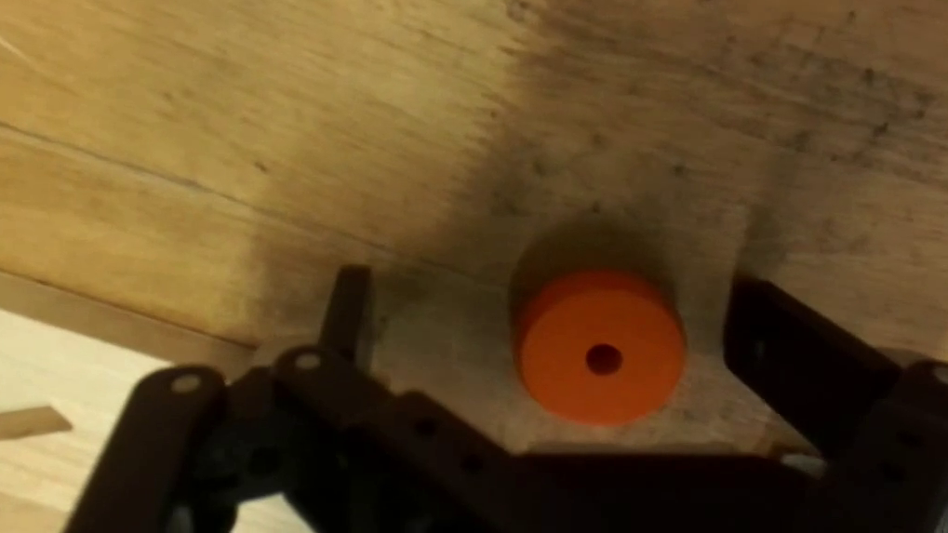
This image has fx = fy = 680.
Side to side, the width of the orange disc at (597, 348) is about 36 mm.
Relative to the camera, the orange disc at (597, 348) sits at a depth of 151 mm.
